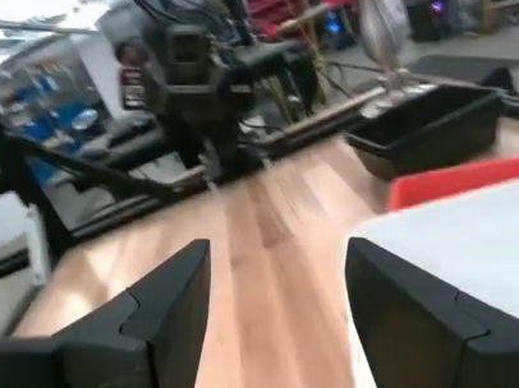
Distance the end effector must still advance to come level with the black basket at 427,134? Use mm.
Answer: 357 millimetres
How far should the hand move laterally to line up with the orange basket at 430,185? Use mm.
Answer: right 153 millimetres
What's the remaining forward stroke to the orange basket at 430,185? Use mm.
Answer: 233 millimetres
so is the black basket at 427,134 left of the tool tip or what
Return a boolean.
Answer: false
